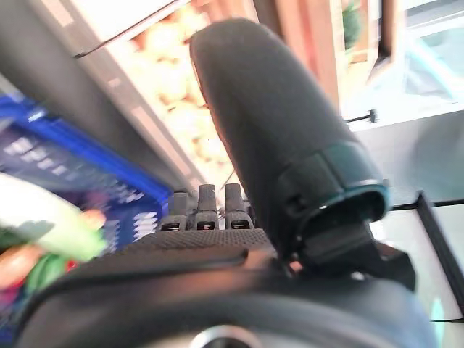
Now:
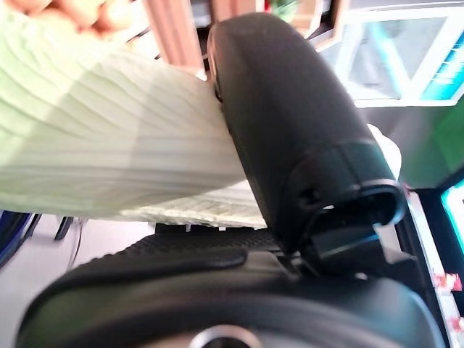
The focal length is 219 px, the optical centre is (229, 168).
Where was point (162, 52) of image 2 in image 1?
hidden
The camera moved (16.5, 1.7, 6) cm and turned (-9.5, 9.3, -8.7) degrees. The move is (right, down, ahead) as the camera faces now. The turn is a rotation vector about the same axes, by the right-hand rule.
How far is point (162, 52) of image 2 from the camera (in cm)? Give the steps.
Match in image 1: hidden, so can't triangulate
Estimated depth ≈ 61.8 cm
